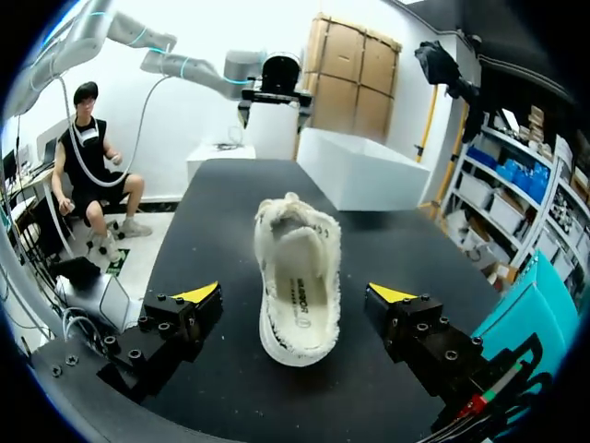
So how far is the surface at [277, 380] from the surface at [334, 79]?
I'd say 63.9 inches.
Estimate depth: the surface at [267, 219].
Maybe 7.4 inches.
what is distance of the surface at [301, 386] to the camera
It's roughly 5.3 inches from the lens.
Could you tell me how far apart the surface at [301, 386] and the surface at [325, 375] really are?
I get 1.1 inches.
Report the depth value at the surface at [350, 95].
Roughly 49.9 inches.
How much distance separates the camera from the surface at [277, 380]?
The camera is 5.5 inches from the surface at [277, 380].
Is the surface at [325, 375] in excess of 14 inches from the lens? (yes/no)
No
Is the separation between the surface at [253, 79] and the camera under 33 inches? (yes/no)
Yes
